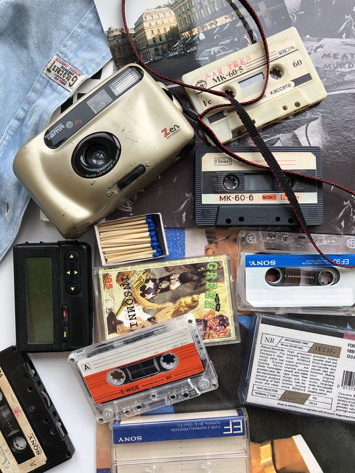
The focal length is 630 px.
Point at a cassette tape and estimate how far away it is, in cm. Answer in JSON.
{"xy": [144, 369], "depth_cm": 48.2}
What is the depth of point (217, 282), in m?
0.490
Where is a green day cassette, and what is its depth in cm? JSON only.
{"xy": [168, 296], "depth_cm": 49.1}
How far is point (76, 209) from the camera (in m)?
0.458
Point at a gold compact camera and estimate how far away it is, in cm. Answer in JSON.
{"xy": [103, 151], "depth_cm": 46.6}
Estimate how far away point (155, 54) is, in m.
0.497
